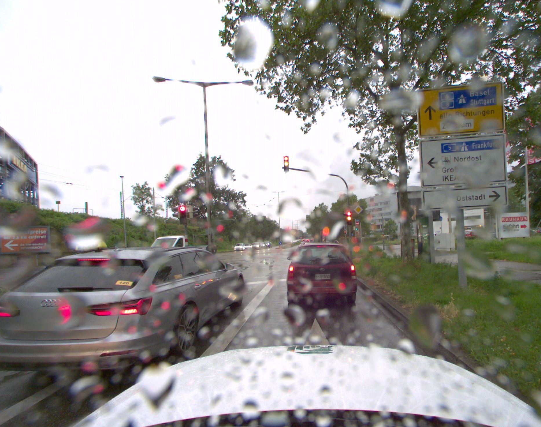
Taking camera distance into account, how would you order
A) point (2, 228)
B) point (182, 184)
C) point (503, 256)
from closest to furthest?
point (503, 256), point (2, 228), point (182, 184)

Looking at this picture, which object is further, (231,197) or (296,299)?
(231,197)

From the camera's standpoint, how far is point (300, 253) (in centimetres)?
617

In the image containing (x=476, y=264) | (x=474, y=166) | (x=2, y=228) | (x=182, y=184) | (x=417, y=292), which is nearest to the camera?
(x=417, y=292)

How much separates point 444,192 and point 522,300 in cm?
283

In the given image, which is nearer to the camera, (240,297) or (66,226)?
(240,297)

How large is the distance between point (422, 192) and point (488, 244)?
50.8 ft

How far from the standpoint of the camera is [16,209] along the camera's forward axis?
33.2 metres

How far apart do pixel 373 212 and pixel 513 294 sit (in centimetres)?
355

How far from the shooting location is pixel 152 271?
3524 mm

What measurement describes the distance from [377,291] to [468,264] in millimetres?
7776

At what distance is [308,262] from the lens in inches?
239

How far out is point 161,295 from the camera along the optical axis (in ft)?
11.2

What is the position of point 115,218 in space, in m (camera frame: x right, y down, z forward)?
(-25.49, 1.10, 50.94)

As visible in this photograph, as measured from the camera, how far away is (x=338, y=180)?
16499mm

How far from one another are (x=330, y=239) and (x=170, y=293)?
366 centimetres

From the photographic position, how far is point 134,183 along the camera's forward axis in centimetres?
4982

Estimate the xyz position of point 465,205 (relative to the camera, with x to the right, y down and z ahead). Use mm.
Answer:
(4679, -209, 6192)

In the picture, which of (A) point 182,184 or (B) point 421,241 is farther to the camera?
(A) point 182,184

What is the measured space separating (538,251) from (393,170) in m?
12.0

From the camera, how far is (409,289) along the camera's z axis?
640 centimetres

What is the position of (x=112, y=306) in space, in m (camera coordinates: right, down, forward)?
(-1.61, 0.96, 3.07)

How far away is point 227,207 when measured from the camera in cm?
6936
